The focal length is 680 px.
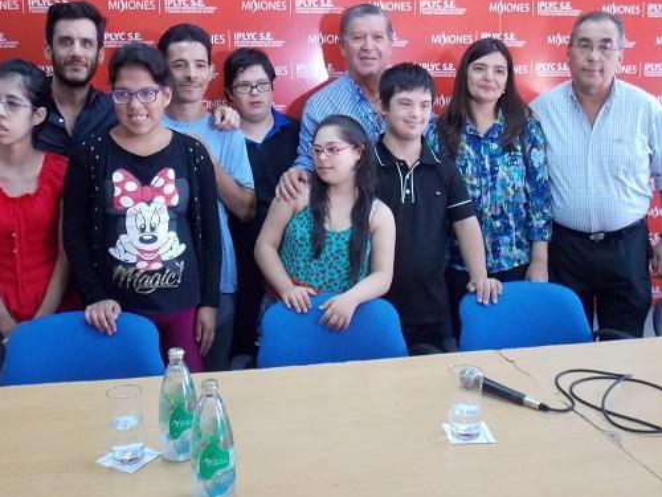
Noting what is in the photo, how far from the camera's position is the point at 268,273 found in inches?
94.2

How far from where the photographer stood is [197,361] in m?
2.45

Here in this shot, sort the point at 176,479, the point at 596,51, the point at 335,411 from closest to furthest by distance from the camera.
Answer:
1. the point at 176,479
2. the point at 335,411
3. the point at 596,51

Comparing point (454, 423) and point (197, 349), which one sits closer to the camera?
point (454, 423)

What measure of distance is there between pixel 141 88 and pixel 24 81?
442 millimetres

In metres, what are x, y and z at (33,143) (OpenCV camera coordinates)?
(-1.10, -0.39, 2.48)

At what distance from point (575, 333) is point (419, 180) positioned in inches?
30.9

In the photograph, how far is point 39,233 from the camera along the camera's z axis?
239 cm

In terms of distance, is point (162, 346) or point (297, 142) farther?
point (297, 142)

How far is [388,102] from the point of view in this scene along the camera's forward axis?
2586mm

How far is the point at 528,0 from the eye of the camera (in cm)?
350

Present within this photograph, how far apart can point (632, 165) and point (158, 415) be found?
2.38m

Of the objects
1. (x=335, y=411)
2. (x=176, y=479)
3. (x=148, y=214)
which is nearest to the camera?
(x=176, y=479)

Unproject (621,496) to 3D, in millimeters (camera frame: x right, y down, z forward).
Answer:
(535, 456, 1265)

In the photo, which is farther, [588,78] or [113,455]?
[588,78]

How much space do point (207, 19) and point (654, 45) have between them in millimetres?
2370

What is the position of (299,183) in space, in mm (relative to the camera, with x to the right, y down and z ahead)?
(-113, -235, 2449)

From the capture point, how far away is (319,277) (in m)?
2.37

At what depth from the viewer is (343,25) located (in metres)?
3.01

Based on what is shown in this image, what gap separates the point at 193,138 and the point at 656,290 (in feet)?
9.19

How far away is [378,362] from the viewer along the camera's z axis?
6.37ft

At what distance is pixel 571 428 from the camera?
153cm

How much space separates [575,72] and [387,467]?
230cm
